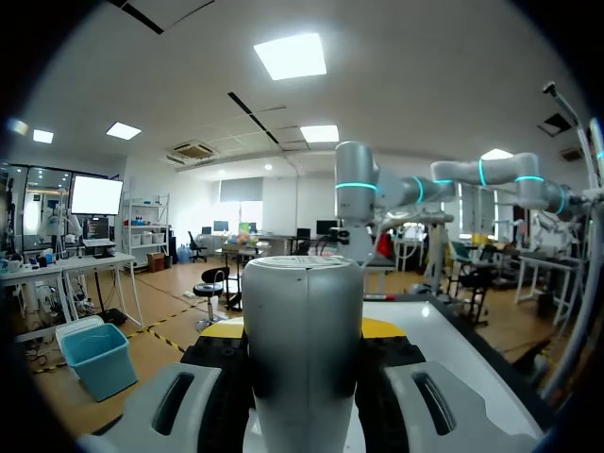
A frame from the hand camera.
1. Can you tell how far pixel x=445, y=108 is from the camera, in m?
1.737m
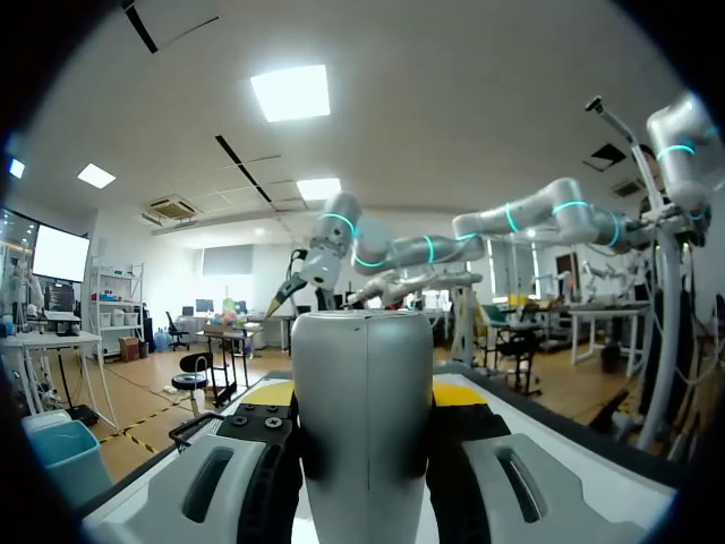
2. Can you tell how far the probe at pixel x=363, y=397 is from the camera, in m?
0.068m
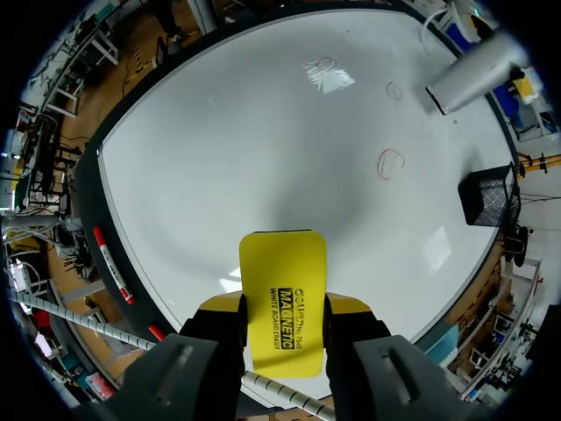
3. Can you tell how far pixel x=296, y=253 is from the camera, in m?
0.097m
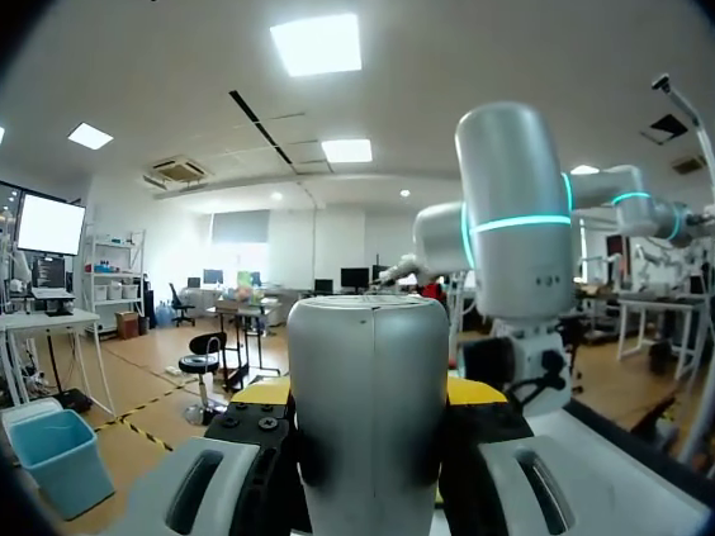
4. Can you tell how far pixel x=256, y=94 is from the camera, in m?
1.926m
